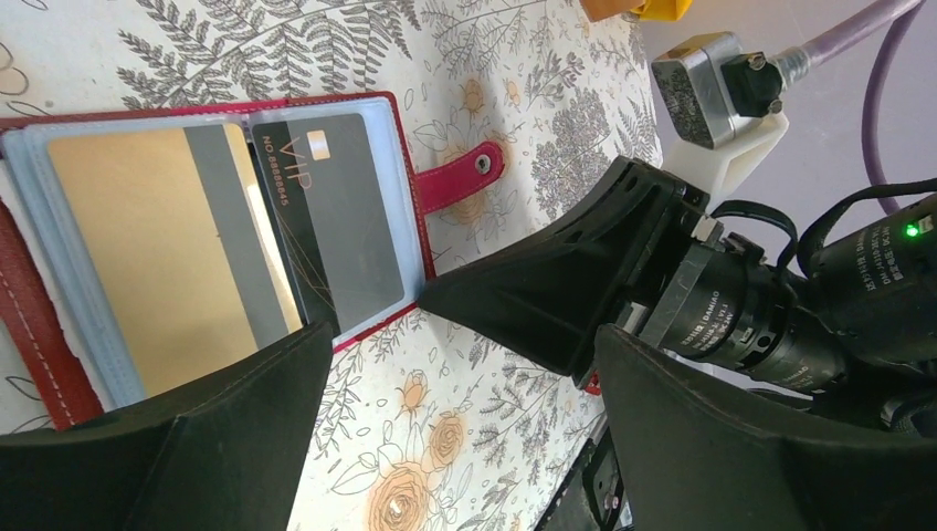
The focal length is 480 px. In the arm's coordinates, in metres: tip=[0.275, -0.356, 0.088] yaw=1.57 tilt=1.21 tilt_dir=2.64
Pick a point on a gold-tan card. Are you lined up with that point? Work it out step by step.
Gold-tan card: pixel (133, 254)
Spot straight below the gripper: (328, 326)
Gap right in the picture ≈ -0.071 m
Gap up in the picture ≈ 0.022 m
Picture right, in the arm's axes = (cos(yaw), sin(yaw)) = (cos(1.57), sin(1.57)) = (0.001, 1.000)
Picture up, in the arm's axes = (-sin(yaw), cos(yaw)) = (-1.000, 0.001)
Move = gap right × picture right + gap up × picture up = -0.071 × (0.001, 1.000) + 0.022 × (-1.000, 0.001) = (-0.022, -0.071) m
Target = tip + move = (0.275, -0.356) + (-0.022, -0.071) = (0.253, -0.427) m
Distance to move = √((-0.022)² + (-0.071)²) = 0.074 m
Lined up (within 0.02 m)? 0.074 ≥ 0.02, so no
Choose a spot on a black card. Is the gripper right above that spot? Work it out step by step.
Black card: pixel (344, 221)
Spot straight below the gripper: (328, 326)
Gap right in the picture ≈ 0.003 m
Gap up in the picture ≈ 0.043 m
Picture right, in the arm's axes = (cos(yaw), sin(yaw)) = (cos(1.57), sin(1.57)) = (0.001, 1.000)
Picture up, in the arm's axes = (-sin(yaw), cos(yaw)) = (-1.000, 0.001)
Move = gap right × picture right + gap up × picture up = 0.003 × (0.001, 1.000) + 0.043 × (-1.000, 0.001) = (-0.043, 0.003) m
Target = tip + move = (0.275, -0.356) + (-0.043, 0.003) = (0.232, -0.353) m
Distance to move = √((-0.043)² + 0.003²) = 0.043 m
Lined up (within 0.02 m)? 0.043 ≥ 0.02, so no
